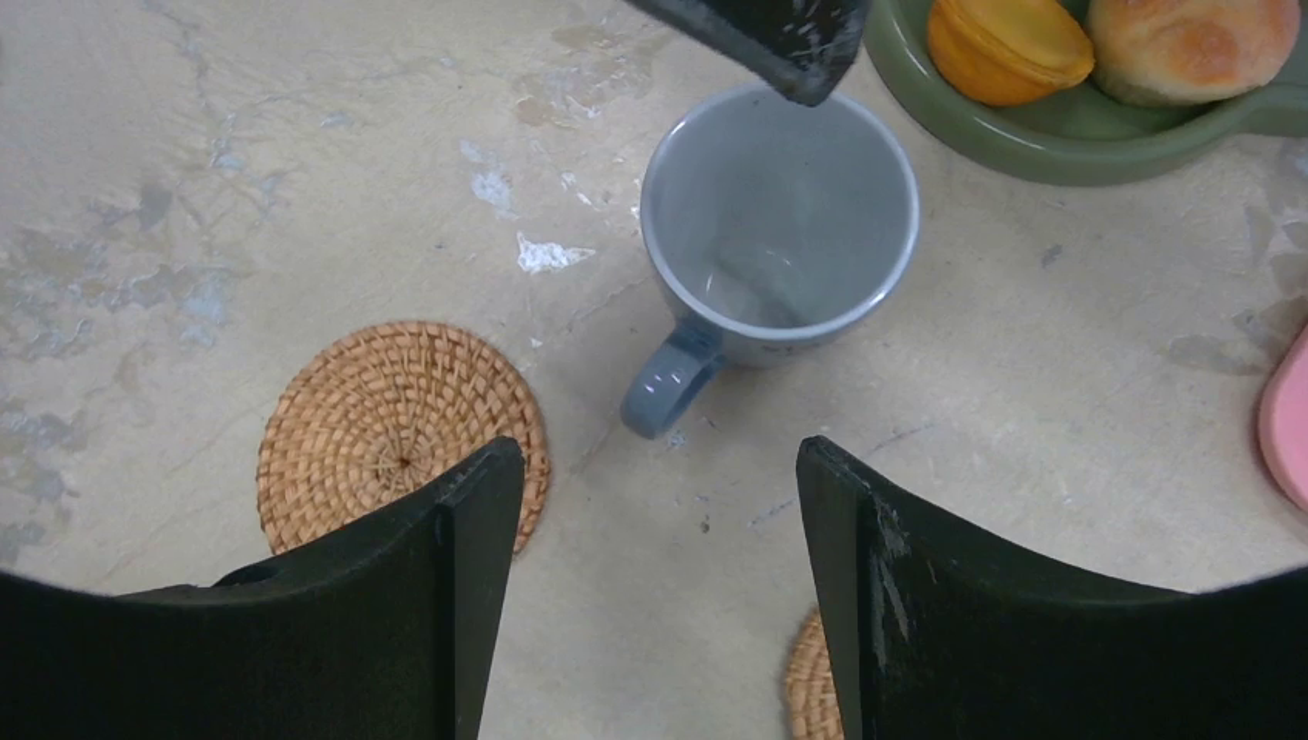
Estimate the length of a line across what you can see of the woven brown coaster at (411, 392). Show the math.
Real size: about 10.5 cm
Opposite edges: (264, 437), (545, 437)
Apparent size = 545 - 264 = 281 px
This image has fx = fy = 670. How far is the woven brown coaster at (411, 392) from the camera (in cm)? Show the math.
Distance from the camera = focal length * real size / apparent size = 670 * 10.5 / 281 = 25.0 cm
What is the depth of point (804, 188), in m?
0.20
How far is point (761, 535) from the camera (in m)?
0.23
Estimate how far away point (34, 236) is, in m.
0.27
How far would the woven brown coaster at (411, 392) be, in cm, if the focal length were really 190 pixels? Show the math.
Distance from the camera = focal length * real size / apparent size = 190 * 10.5 / 281 = 7.1 cm
